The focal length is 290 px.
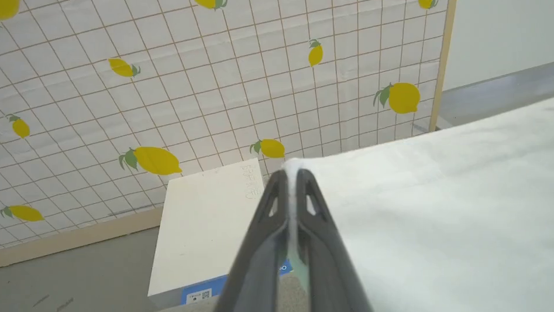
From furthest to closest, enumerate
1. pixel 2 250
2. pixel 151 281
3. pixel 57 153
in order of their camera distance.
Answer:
pixel 2 250
pixel 57 153
pixel 151 281

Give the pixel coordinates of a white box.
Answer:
[207, 232]

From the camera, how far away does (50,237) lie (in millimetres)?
717

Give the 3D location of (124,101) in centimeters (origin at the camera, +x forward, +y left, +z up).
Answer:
(55.5, 29.5, 10.5)

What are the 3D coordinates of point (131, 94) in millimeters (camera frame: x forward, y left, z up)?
(550, 278, 118)

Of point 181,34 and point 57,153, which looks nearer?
point 181,34

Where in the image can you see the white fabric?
(492, 222)

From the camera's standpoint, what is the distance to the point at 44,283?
2.283 feet

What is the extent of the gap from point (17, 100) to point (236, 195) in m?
0.44

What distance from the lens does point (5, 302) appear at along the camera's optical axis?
0.67m

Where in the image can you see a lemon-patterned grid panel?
(142, 74)

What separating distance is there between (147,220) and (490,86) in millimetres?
1127

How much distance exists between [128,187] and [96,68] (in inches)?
11.07

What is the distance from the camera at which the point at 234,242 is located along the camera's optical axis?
506 mm

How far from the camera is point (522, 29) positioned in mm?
818

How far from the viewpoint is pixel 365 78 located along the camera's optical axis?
0.62m

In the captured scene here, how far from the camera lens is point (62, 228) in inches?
27.73

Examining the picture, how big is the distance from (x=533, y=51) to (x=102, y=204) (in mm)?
1329

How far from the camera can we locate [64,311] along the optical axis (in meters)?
0.63
